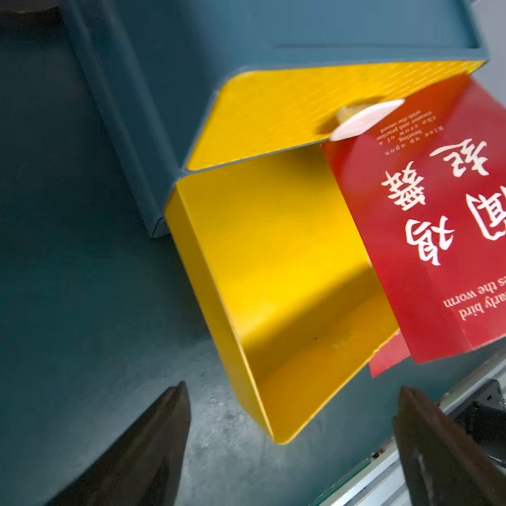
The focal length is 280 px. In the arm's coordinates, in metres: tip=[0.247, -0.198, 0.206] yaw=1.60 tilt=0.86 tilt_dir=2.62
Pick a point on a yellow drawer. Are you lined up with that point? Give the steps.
Yellow drawer: pixel (288, 290)
Going straight down, the gripper lands at: (183, 350)
Offset right in the image ≈ 0.069 m
Offset up in the image ≈ 0.048 m
Image right, in the arm's axes = (cos(yaw), sin(yaw)) = (cos(1.60), sin(1.60)) = (-0.029, 1.000)
Image up, in the arm's axes = (-sin(yaw), cos(yaw)) = (-1.000, -0.029)
Move = offset right × image right + offset up × image up = 0.069 × (-0.029, 1.000) + 0.048 × (-1.000, -0.029) = (-0.050, 0.068) m
New position = tip + move = (0.247, -0.198) + (-0.050, 0.068) = (0.197, -0.130) m
Length of the move = √((-0.050)² + 0.068²) = 0.084 m
Lined up (within 0.02 m)? 0.084 ≥ 0.02, so no
